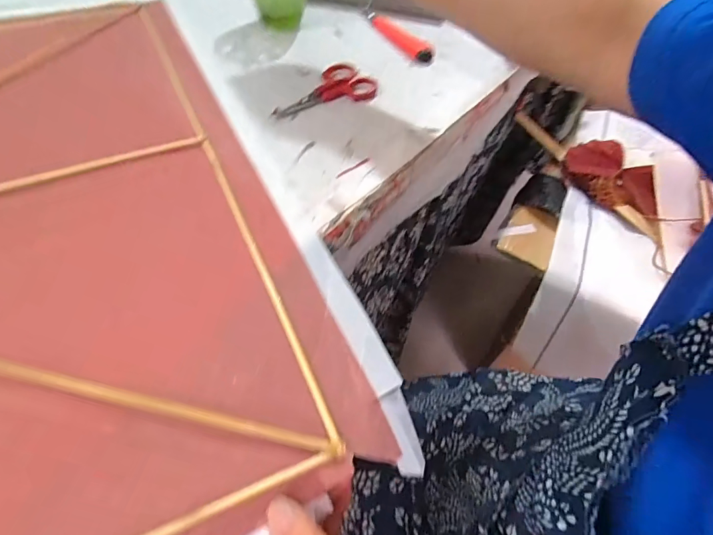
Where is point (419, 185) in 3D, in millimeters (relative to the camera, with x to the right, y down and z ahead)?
(68, -89, 452)

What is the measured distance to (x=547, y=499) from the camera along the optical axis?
297mm

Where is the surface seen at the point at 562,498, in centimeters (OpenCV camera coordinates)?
(14.3, 16.1, 29.1)

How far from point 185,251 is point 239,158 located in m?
0.10

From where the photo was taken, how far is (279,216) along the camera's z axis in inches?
13.61

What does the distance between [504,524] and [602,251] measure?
446 mm

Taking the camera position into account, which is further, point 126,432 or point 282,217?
point 282,217

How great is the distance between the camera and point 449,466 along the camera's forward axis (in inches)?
17.50

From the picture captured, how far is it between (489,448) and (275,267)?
0.28 m

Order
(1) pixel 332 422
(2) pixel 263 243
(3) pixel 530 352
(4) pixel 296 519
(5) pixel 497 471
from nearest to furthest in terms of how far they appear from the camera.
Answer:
(4) pixel 296 519 < (1) pixel 332 422 < (2) pixel 263 243 < (5) pixel 497 471 < (3) pixel 530 352

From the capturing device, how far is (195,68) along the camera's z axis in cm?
46.6

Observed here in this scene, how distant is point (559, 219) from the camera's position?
26.06 inches

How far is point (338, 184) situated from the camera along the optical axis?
37.2 cm

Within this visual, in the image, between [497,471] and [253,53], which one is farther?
[253,53]

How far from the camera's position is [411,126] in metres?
0.43

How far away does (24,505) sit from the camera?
218 millimetres

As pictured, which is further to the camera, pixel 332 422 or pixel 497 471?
pixel 497 471

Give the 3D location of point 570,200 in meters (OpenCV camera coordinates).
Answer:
(0.350, -0.109, 0.682)

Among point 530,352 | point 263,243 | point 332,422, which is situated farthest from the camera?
point 530,352

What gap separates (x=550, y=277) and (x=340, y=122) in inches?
14.68

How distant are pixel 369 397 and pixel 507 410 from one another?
262 mm

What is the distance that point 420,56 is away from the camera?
506mm
